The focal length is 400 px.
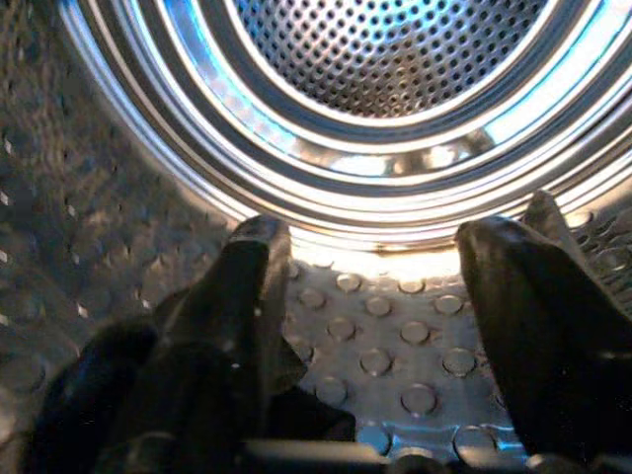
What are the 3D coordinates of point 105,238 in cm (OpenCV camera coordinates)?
(-17.4, 0.6, 32.9)

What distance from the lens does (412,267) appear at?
41.1 centimetres

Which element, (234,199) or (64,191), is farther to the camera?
(234,199)

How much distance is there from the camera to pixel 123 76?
1.312 ft

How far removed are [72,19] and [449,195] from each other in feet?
1.307

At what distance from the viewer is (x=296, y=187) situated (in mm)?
450

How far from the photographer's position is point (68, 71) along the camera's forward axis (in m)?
0.365

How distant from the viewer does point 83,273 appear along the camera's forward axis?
0.288 meters

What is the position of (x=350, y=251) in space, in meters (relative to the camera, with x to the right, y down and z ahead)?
(0.036, 0.021, 0.433)

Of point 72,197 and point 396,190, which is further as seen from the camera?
point 396,190

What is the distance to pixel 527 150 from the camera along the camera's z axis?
40.4 cm

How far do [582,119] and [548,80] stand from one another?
5.0 cm

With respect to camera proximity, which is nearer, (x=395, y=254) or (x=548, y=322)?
(x=548, y=322)

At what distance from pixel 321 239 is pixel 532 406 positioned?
37.2 cm

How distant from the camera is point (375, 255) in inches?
16.97

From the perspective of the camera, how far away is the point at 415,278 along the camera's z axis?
15.71 inches

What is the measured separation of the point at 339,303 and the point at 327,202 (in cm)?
12.4

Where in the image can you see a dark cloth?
[69,416]
